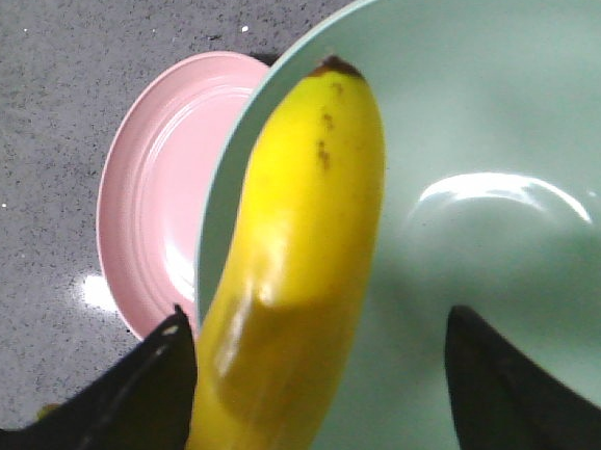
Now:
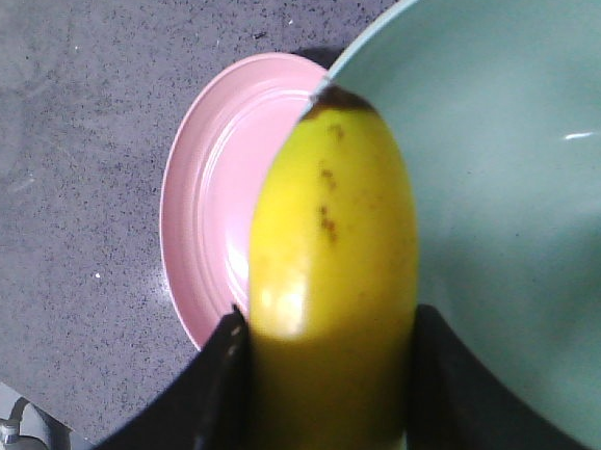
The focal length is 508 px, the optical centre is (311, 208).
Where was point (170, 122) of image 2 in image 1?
[117, 109]
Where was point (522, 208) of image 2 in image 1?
[426, 201]
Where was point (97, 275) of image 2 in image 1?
[22, 255]
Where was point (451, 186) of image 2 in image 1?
hidden
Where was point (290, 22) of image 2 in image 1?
[244, 29]
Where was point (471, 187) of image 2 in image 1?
[387, 181]
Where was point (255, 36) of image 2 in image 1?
[210, 38]
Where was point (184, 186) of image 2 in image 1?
[126, 169]
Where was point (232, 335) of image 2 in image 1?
on the gripper
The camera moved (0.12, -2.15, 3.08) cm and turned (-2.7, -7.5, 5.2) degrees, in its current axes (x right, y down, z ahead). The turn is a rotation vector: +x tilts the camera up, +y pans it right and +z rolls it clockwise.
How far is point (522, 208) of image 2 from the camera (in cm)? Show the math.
Same point in image 1: (426, 201)
Lens distortion: small
With the camera's turn undone = (426, 201) rotated by (2.7, 7.5, -5.2) degrees = (496, 162)
Disparity in y = 162 - 208 = -46 px
Pixels from centre = 162 - 208 = -46 px
Depth = (focal length * move down - pixels from centre * move ahead) / disparity = (508 * (-2.15) - (-46) * 3.08) / (-46) = (-1092.2 - (-141.68)) / (-46) = -950.52 / (-46) = 20.7 cm
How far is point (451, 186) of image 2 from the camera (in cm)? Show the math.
Same point in image 1: hidden, so can't triangulate
Estimated depth: about 21.8 cm
